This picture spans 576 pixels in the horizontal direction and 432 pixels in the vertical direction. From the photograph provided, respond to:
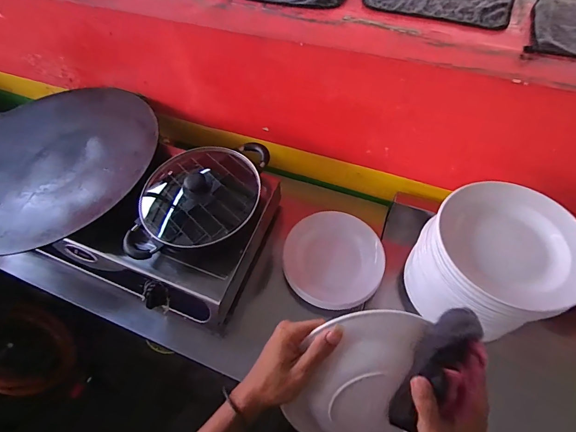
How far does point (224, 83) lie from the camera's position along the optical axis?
77.0cm

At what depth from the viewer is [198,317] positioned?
73.3 centimetres

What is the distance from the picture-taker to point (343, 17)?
2.172ft

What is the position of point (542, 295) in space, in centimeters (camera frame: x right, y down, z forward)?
(38.1, 11.6, 55.4)

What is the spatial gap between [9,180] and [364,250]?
87.0 cm

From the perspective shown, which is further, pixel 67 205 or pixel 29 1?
pixel 29 1

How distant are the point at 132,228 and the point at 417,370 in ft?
1.851

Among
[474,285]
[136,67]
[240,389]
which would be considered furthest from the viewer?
[136,67]

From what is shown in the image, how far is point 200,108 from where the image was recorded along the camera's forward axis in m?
0.890

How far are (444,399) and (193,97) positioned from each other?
81.3 cm

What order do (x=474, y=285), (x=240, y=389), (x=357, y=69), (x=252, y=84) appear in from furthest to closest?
(x=252, y=84) → (x=357, y=69) → (x=474, y=285) → (x=240, y=389)

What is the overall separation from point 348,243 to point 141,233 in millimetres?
460

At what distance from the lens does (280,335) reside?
40.8 cm

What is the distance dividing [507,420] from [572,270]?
86.1 centimetres

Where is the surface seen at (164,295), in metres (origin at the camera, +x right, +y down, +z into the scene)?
(-0.263, 0.165, 0.743)

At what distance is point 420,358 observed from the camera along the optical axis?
39.7cm

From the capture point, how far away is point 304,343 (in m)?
0.407

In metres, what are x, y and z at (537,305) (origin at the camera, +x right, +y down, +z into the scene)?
(0.370, 0.130, 0.551)

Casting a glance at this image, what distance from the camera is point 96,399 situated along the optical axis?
4.300 ft

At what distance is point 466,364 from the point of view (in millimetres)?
387

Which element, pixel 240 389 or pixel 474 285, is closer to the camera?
pixel 240 389

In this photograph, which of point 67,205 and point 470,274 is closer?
point 470,274

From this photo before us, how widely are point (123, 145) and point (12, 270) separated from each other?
1.458ft
